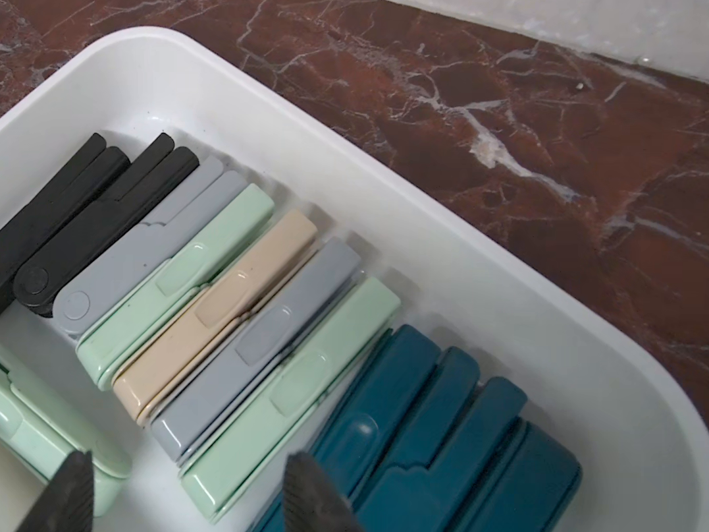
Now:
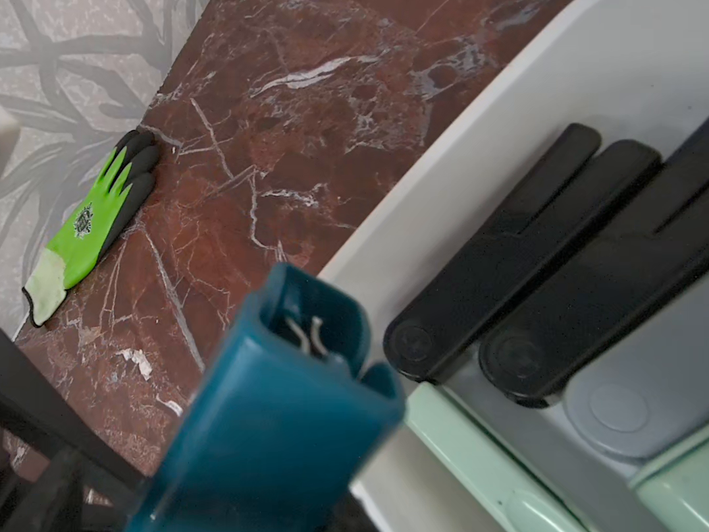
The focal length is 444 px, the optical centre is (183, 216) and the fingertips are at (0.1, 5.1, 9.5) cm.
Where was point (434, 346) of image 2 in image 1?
out of view
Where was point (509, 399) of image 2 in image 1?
[30, 312]
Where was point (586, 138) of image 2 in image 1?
[99, 143]
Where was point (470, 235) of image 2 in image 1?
[24, 202]
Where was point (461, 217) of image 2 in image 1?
[20, 186]
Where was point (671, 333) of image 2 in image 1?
[108, 260]
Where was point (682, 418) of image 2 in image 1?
[102, 307]
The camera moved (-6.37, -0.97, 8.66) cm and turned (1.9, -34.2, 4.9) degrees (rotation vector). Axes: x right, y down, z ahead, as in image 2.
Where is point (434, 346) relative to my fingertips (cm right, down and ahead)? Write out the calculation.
Match in image 1: out of view, so can't triangulate
Depth by eye ~ 21.6 cm
Right of the camera ~ 12.3 cm
Down from the camera ~ 5.9 cm
Offset = (right, down, depth) - fingertips = (12.3, 5.9, 21.6) - (0.1, 5.1, 9.5) = (12.2, 0.8, 12.1) cm
Would closing now pinch that exact spot? no
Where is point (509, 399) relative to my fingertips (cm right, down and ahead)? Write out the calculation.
Match in image 1: (30, 312)
Lens distortion: small
Without the rotation = (30, 312) rotated by (-1.9, 34.2, -4.9) degrees = (313, 327)
Parallax in x = 313 - 509 = -196 px
Pixels from centre = 313 - 183 = 130 px
Depth = (focal length * move right - pixels from centre * move ahead) / parallax = (444 * (-6.37) - 130 * 8.66) / (-196) = (-2828.28 - 1125.8) / (-196) = -3954.08 / (-196) = 20.2 cm
Right of the camera ~ 14.9 cm
Down from the camera ~ 7.7 cm
Offset = (right, down, depth) - fingertips = (14.9, 7.7, 20.2) - (0.1, 5.1, 9.5) = (14.8, 2.6, 10.7) cm
Would closing now pinch that exact spot? no
